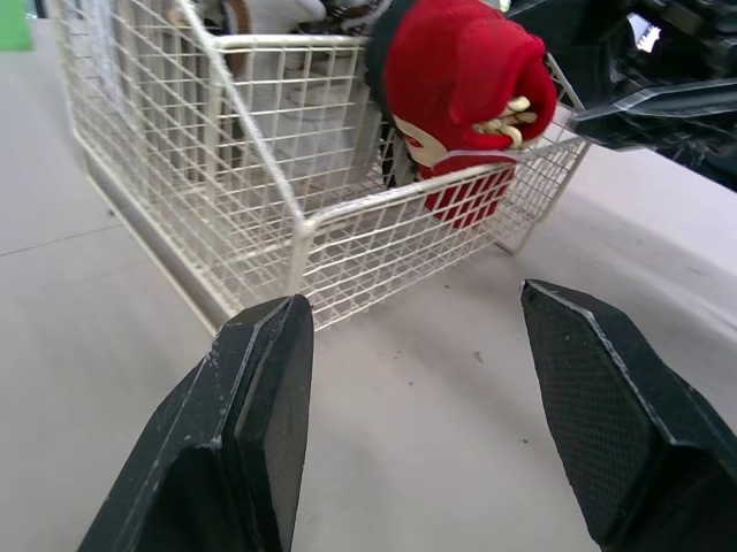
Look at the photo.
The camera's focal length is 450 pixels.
measured depth of the spot at (342,142)	0.260 m
front-most of the pale grey tabletop at (426,459), the spot at (527,307)	the spot at (527,307)
measured depth of the spot at (595,222)	0.415 m
proximity winner the spot at (141,281) vs the spot at (587,217)	the spot at (141,281)
camera range to the spot at (129,290)	0.227 m
